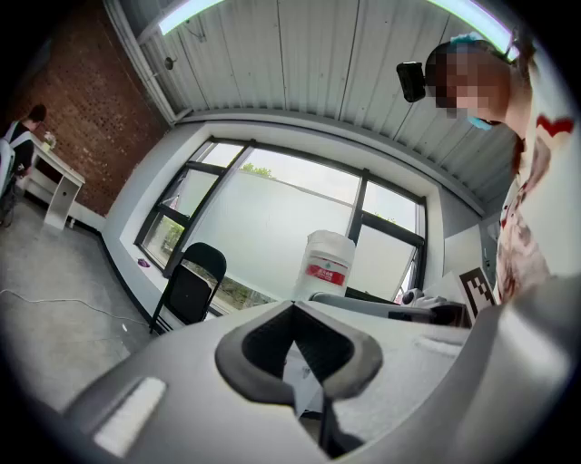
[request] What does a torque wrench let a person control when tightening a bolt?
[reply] It lets them control how much turning force is applied to the bolt.
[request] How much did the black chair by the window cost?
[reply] Can't tell from the photo
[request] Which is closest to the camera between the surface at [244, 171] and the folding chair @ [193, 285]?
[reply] the folding chair @ [193, 285]
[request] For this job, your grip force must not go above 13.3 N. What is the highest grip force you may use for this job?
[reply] The highest grip force allowed is 13.3 N.
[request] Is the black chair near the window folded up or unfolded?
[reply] Unfolded
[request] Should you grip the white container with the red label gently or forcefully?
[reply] Gently
